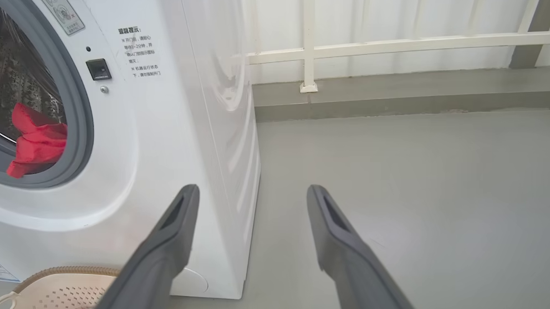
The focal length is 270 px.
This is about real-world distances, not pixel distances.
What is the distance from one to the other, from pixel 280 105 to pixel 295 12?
0.380 metres

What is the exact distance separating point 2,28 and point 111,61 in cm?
56.5

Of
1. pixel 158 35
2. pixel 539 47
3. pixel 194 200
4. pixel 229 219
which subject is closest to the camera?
pixel 194 200

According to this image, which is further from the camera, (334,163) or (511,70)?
(511,70)

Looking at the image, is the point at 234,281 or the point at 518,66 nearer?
the point at 234,281

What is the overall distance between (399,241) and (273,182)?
0.377 meters

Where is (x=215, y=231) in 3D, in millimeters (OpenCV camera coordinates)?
(-89, 115, 391)

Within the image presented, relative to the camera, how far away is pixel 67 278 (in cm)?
45.0

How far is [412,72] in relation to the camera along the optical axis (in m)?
1.333

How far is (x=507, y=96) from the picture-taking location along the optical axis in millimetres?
1087

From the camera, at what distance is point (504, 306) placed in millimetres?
501

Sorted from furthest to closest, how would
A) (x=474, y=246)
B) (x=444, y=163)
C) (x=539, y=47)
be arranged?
(x=539, y=47) → (x=444, y=163) → (x=474, y=246)

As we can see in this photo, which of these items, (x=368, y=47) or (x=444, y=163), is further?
(x=368, y=47)

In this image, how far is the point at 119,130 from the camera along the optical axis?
32.3 cm

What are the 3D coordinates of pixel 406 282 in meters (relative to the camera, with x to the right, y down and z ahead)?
(0.262, 0.257, 0.553)

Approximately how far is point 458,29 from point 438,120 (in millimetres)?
401

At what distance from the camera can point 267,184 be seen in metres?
0.849

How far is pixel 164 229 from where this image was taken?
0.081m

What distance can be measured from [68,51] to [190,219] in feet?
0.978

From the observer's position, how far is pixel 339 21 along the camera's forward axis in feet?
3.884

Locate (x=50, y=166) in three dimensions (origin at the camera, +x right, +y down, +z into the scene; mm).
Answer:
(-349, 17, 381)

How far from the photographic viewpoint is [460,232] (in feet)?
2.131

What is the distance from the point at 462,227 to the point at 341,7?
0.927 m
